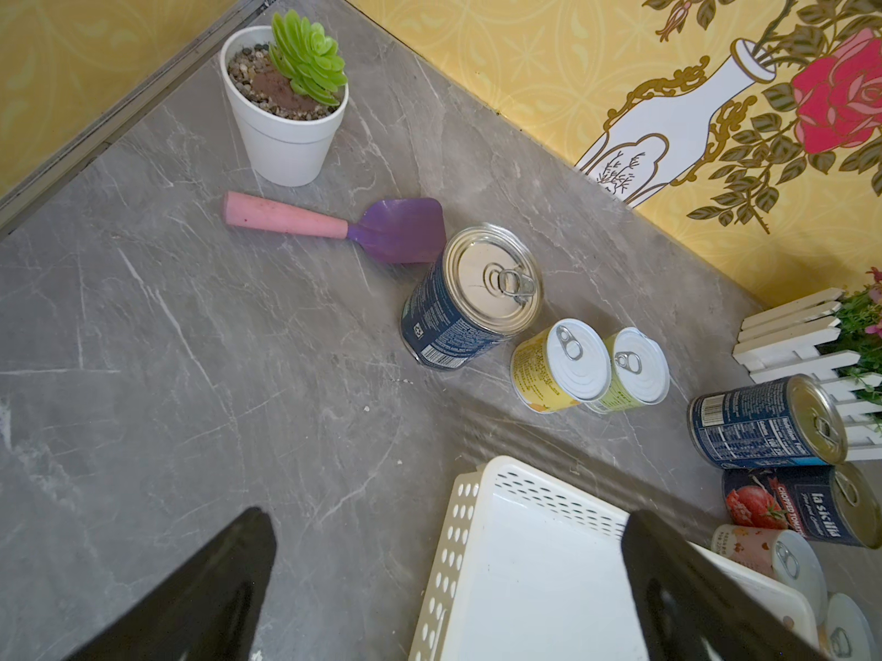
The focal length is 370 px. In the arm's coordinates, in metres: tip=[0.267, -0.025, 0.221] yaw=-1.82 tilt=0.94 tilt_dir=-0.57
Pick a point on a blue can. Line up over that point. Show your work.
Blue can: at (775, 423)
Going straight down, the gripper lands at: (330, 502)
Gap right in the picture ≈ 0.422 m
Gap up in the picture ≈ 0.063 m
Picture right, in the arm's axes = (cos(yaw), sin(yaw)) = (cos(-1.82), sin(-1.82)) = (-0.247, -0.969)
Picture up, in the arm's axes = (-sin(yaw), cos(yaw)) = (0.969, -0.247)
Move = gap right × picture right + gap up × picture up = 0.422 × (-0.247, -0.969) + 0.063 × (0.969, -0.247) = (-0.043, -0.424) m
Goal = tip + move = (0.267, -0.025) + (-0.043, -0.424) = (0.224, -0.449) m
Distance to move = √((-0.043)² + (-0.424)²) = 0.426 m
Already lined up (within 0.02 m)? 0.426 ≥ 0.02, so no
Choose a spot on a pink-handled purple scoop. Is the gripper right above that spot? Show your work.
Pink-handled purple scoop: at (401, 235)
Going straight down, the gripper lands at: (330, 502)
Gap right in the picture ≈ 0.043 m
Gap up in the picture ≈ 0.230 m
Picture right, in the arm's axes = (cos(yaw), sin(yaw)) = (cos(-1.82), sin(-1.82)) = (-0.247, -0.969)
Picture up, in the arm's axes = (-sin(yaw), cos(yaw)) = (0.969, -0.247)
Move = gap right × picture right + gap up × picture up = 0.043 × (-0.247, -0.969) + 0.230 × (0.969, -0.247) = (0.212, -0.098) m
Goal = tip + move = (0.267, -0.025) + (0.212, -0.098) = (0.479, -0.123) m
Distance to move = √(0.212² + (-0.098)²) = 0.234 m
Lined up (within 0.02 m)? 0.234 ≥ 0.02, so no
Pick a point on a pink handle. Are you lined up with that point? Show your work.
Pink handle: at (249, 212)
Going straight down, the gripper lands at: (330, 502)
Gap right in the picture ≈ -0.090 m
Gap up in the picture ≈ 0.203 m
Picture right, in the arm's axes = (cos(yaw), sin(yaw)) = (cos(-1.82), sin(-1.82)) = (-0.247, -0.969)
Picture up, in the arm's axes = (-sin(yaw), cos(yaw)) = (0.969, -0.247)
Move = gap right × picture right + gap up × picture up = -0.090 × (-0.247, -0.969) + 0.203 × (0.969, -0.247) = (0.219, 0.037) m
Goal = tip + move = (0.267, -0.025) + (0.219, 0.037) = (0.486, 0.012) m
Distance to move = √(0.219² + 0.037²) = 0.222 m
Lined up (within 0.02 m)? 0.222 ≥ 0.02, so no
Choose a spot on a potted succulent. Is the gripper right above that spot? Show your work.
Potted succulent: at (283, 65)
Going straight down, the gripper lands at: (330, 502)
Gap right in the picture ≈ -0.078 m
Gap up in the picture ≈ 0.273 m
Picture right, in the arm's axes = (cos(yaw), sin(yaw)) = (cos(-1.82), sin(-1.82)) = (-0.247, -0.969)
Picture up, in the arm's axes = (-sin(yaw), cos(yaw)) = (0.969, -0.247)
Move = gap right × picture right + gap up × picture up = -0.078 × (-0.247, -0.969) + 0.273 × (0.969, -0.247) = (0.284, 0.008) m
Goal = tip + move = (0.267, -0.025) + (0.284, 0.008) = (0.551, -0.017) m
Distance to move = √(0.284² + 0.008²) = 0.284 m
Lined up (within 0.02 m)? 0.284 ≥ 0.02, so no
